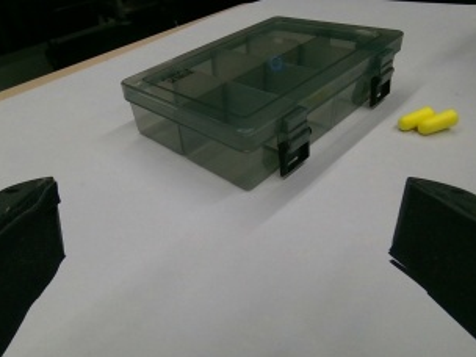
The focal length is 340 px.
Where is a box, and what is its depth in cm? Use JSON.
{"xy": [241, 100], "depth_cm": 22.4}
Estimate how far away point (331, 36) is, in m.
0.311
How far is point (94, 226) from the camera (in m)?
0.211
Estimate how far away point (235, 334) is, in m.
0.146
